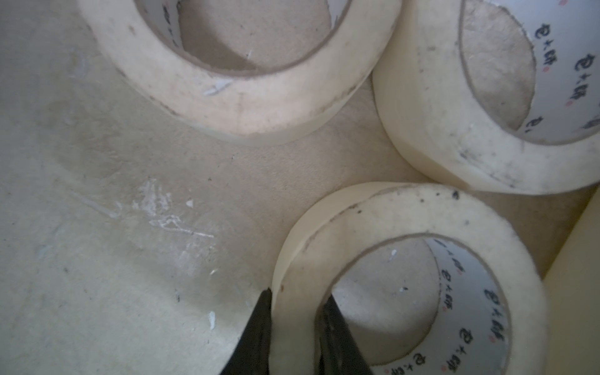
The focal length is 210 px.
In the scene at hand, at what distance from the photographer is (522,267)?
0.082 metres

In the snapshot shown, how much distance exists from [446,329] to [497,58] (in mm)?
143

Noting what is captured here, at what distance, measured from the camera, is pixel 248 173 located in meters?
0.110

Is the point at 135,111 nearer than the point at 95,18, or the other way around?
the point at 95,18

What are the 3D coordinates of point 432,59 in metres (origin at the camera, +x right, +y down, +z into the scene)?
(0.050, -0.043, 0.078)

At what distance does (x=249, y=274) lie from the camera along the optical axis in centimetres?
11.2

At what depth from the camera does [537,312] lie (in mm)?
83

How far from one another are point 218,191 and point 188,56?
5.8cm

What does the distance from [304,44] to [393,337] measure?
15.8cm

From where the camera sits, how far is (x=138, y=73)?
2.80 inches

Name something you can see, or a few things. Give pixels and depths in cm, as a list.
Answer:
- roll (405,227): 7.8 cm

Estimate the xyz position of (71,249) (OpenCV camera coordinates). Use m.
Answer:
(-0.114, 0.031, 0.105)

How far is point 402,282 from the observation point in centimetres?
11.7

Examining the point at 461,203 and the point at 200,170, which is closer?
the point at 461,203

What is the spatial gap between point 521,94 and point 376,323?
0.480 ft

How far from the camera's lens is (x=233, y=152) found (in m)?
0.109

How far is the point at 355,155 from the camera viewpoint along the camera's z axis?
11.4cm
